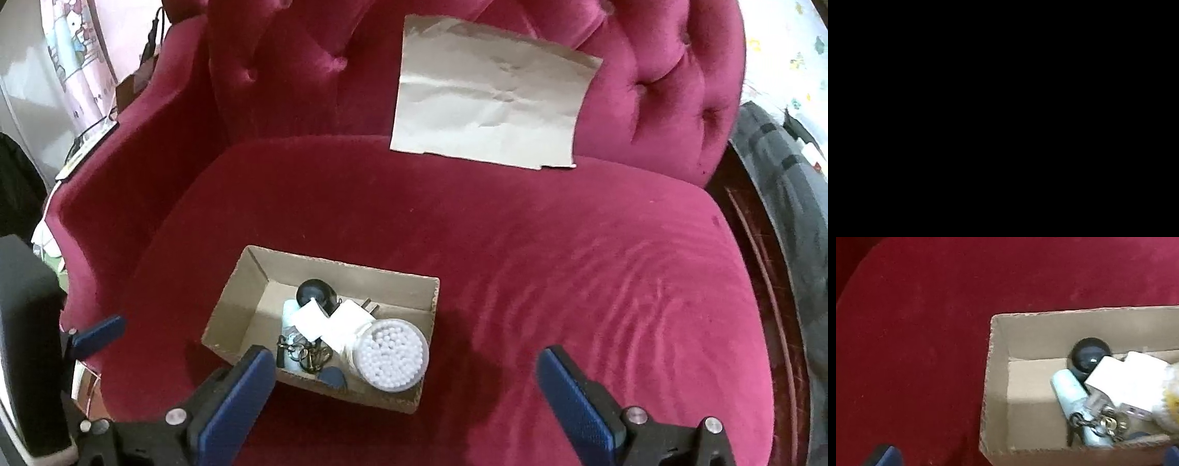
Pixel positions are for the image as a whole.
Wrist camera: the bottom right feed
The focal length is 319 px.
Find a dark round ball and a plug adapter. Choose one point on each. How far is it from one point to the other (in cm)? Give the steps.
Dark round ball: pixel (1090, 355), depth ≈ 26.8 cm
Plug adapter: pixel (1130, 377), depth ≈ 26.5 cm
Offset across the image ≈ 3.9 cm
Depth offset = 26.8 - 26.5 = 0.3 cm
Distance = √(offset across the image² + depth offset²) = √(3.9² + 0.3²) = 3.9 cm
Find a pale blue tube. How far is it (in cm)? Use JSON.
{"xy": [1073, 397], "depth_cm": 26.6}
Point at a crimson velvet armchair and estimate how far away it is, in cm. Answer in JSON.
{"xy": [1117, 267], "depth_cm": 37.3}
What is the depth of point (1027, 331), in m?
0.280
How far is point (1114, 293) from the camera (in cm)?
35.2
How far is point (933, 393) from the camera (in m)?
0.314
